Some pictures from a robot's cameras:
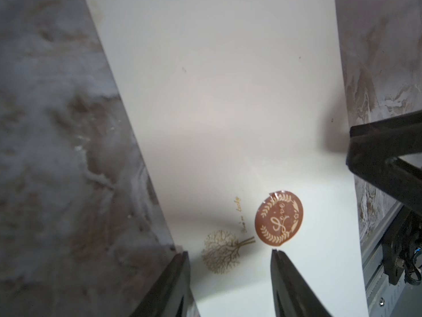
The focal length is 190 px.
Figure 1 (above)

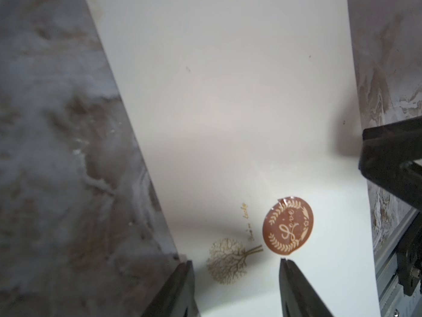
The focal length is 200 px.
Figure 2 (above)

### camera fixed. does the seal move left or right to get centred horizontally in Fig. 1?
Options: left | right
left

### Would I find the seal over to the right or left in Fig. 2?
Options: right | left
right

